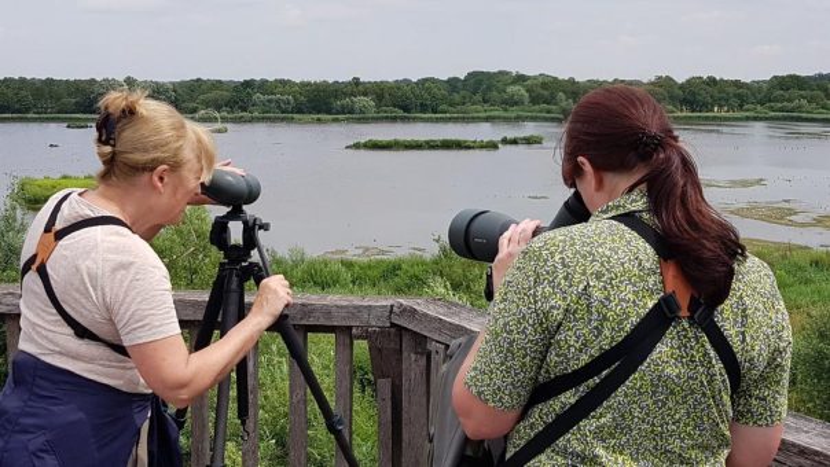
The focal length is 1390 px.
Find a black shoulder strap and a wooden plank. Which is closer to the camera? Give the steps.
Black shoulder strap: at (696, 304), depth ≈ 208.9 cm
Wooden plank: at (433, 379), depth ≈ 296.3 cm
Depths: 208.9 < 296.3
Answer: black shoulder strap
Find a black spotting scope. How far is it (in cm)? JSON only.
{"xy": [494, 224], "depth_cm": 241.4}
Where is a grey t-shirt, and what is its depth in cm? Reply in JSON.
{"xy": [95, 297], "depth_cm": 235.9}
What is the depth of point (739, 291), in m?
2.126
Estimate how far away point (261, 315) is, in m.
2.615
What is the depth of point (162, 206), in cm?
248.7
